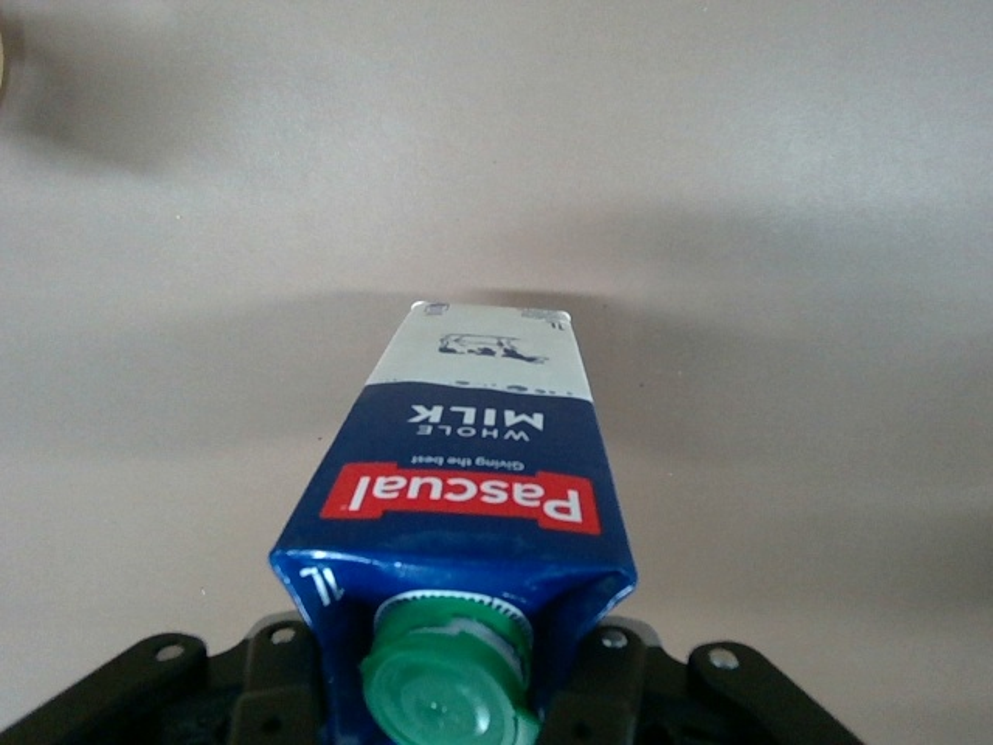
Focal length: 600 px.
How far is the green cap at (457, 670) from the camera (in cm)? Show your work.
Actual size ≈ 3.0 cm
Endpoints: (362, 670), (523, 670)
Apparent size = 523 - 362 = 161 px
Distance = focal length · actual size / apparent size = 600 · 3.0 / 161 = 11.2 cm
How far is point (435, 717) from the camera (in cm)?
11.0
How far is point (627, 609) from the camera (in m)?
0.450
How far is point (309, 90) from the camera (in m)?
0.341
